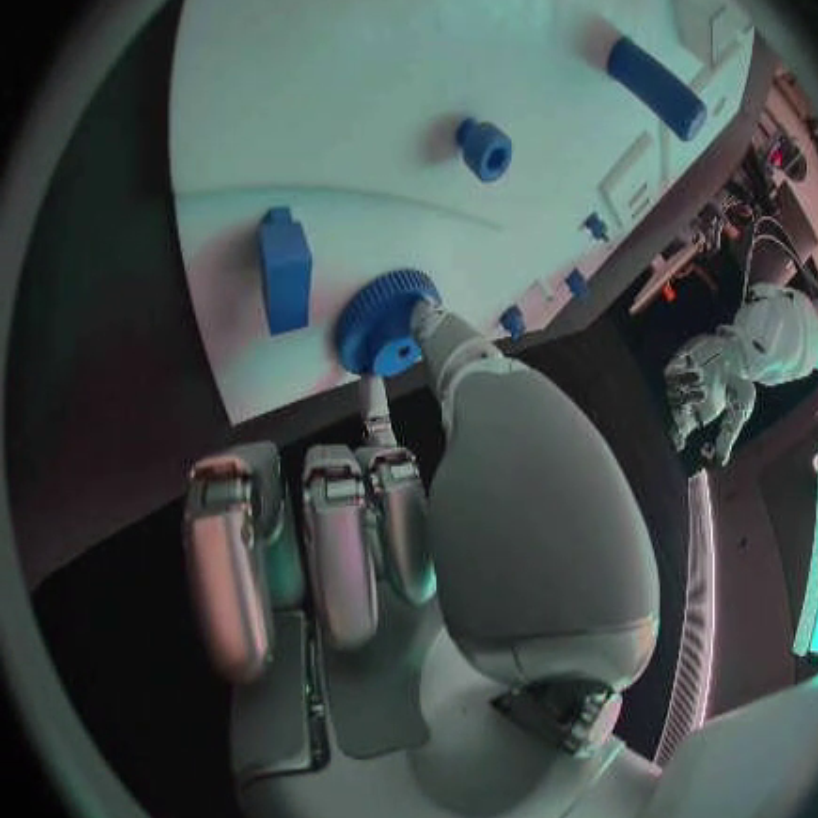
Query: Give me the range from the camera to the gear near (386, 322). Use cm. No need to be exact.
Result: 12
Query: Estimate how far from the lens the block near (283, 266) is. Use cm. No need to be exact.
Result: 5
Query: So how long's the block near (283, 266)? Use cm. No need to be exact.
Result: 3
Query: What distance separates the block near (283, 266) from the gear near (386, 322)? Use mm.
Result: 69
